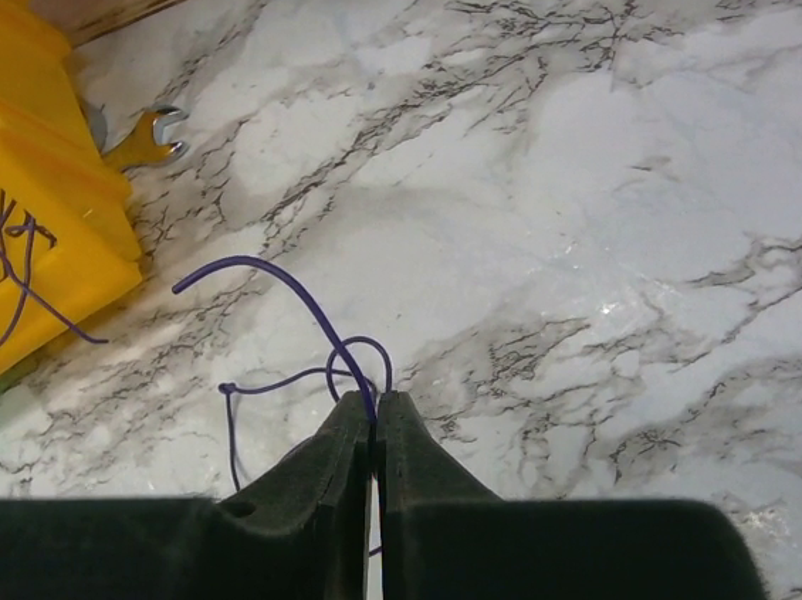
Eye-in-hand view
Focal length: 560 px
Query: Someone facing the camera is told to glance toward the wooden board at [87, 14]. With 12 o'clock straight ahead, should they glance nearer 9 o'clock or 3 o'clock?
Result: 3 o'clock
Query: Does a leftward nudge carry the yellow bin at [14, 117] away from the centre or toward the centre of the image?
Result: Away from the centre
